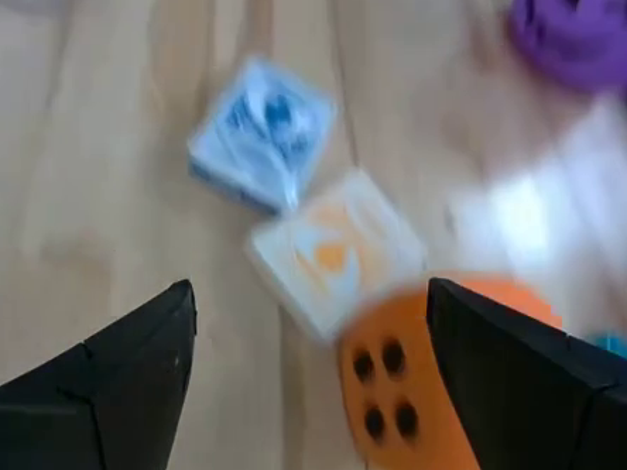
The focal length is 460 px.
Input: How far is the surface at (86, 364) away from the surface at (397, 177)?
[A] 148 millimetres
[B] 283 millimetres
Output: [B] 283 millimetres
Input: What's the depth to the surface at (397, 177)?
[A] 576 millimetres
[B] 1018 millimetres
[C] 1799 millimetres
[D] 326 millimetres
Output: [D] 326 millimetres
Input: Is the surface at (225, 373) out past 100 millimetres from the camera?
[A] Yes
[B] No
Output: [A] Yes
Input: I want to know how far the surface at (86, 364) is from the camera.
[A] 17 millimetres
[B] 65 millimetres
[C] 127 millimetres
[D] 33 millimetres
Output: [B] 65 millimetres
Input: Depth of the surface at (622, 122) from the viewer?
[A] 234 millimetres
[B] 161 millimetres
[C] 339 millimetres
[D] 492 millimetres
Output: [D] 492 millimetres
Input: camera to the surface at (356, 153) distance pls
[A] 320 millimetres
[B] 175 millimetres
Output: [A] 320 millimetres
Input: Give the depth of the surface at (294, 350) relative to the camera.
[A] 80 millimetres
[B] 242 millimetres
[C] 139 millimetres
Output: [B] 242 millimetres
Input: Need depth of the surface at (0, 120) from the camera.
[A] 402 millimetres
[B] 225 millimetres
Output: [B] 225 millimetres
